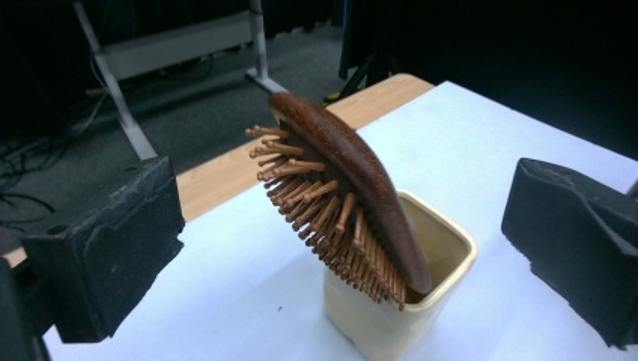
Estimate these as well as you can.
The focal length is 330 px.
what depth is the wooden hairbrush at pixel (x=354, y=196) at 0.4 feet
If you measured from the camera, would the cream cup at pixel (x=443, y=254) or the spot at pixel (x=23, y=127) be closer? the cream cup at pixel (x=443, y=254)
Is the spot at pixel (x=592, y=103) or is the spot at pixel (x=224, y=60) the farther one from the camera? the spot at pixel (x=224, y=60)
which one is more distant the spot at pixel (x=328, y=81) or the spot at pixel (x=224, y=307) the spot at pixel (x=328, y=81)
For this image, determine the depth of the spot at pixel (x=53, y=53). 4.2 feet
